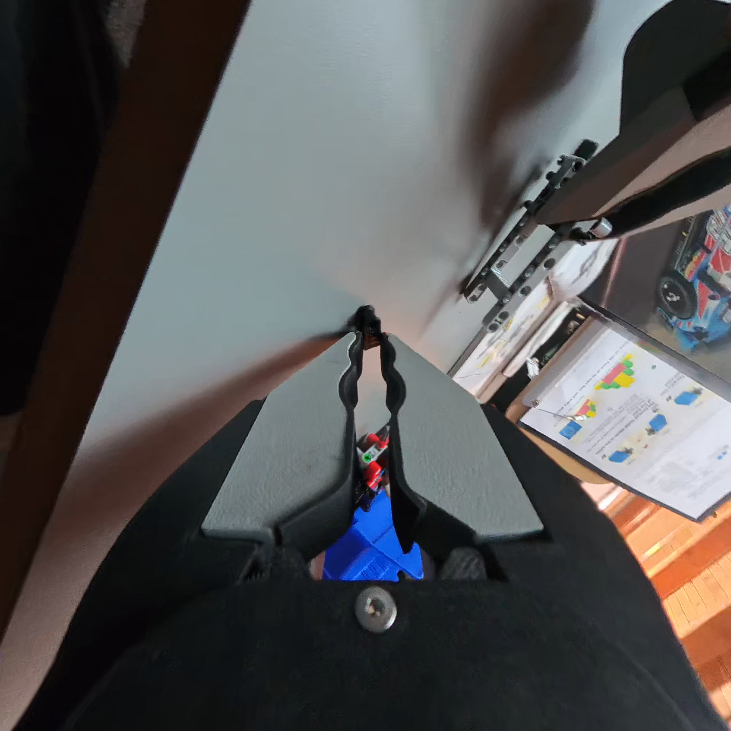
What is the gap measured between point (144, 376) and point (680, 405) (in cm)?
70.1

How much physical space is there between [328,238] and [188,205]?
1.68 inches

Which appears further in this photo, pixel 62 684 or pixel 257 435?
pixel 257 435

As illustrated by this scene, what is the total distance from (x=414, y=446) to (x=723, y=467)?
80.2 centimetres

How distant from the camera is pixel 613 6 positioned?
0.13 meters

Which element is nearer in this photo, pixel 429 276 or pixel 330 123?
pixel 330 123

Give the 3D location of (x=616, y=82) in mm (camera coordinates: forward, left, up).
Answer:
(176, -128, 145)

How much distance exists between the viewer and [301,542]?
0.219 feet

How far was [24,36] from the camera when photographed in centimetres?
8.7

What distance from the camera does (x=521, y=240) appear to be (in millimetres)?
192

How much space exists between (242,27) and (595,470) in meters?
0.71

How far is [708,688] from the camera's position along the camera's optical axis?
10.194 ft

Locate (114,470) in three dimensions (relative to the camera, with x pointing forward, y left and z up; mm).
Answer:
(106, 75, -31)

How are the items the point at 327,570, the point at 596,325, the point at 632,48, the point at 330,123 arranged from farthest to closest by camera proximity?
1. the point at 596,325
2. the point at 327,570
3. the point at 632,48
4. the point at 330,123

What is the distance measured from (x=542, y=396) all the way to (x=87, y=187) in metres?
0.57

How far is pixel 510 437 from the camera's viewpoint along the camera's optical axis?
0.276 feet

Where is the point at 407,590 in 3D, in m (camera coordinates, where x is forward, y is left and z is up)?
(0.051, -0.006, -0.034)

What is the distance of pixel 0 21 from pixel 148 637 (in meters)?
0.13

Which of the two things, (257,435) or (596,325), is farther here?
(596,325)

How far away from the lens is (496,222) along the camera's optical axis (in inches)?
7.25

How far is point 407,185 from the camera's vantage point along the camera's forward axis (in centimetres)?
11.6

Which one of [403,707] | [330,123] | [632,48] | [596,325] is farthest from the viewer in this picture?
[596,325]

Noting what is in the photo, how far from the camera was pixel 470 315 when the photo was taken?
0.858ft
